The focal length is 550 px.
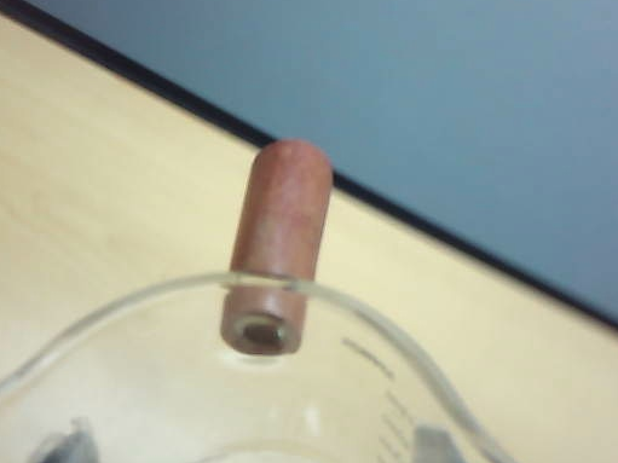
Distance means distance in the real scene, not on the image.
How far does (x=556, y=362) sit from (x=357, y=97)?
0.292m

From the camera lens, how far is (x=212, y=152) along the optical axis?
523 mm

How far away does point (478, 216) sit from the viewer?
1.771 ft

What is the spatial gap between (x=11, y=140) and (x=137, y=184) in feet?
0.341

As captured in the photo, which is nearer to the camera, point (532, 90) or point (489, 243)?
point (532, 90)

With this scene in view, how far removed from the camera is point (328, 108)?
52.7cm

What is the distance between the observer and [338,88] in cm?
51.7

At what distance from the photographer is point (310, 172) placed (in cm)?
11.1

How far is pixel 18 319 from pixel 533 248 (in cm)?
44.7

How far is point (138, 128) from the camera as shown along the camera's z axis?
0.512m

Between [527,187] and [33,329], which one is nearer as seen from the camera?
[33,329]

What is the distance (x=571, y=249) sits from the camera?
20.97 inches

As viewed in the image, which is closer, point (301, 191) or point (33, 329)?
point (301, 191)

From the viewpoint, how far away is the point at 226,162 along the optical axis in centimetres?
52.0

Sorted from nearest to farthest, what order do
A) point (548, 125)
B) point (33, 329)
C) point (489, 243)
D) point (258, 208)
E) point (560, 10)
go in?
point (258, 208)
point (33, 329)
point (560, 10)
point (548, 125)
point (489, 243)

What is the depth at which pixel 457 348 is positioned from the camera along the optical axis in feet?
1.452

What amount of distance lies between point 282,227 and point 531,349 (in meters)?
0.430

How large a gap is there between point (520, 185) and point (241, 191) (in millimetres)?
261

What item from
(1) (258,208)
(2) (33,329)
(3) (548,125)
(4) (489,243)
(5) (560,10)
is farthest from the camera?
(4) (489,243)

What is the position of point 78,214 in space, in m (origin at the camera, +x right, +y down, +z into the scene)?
(-0.173, -0.013, 0.412)

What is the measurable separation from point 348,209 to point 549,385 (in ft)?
0.747

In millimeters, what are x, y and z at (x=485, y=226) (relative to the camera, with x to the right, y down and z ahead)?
(174, -5, 542)

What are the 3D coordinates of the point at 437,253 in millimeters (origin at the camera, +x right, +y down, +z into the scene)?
(123, 21, 528)
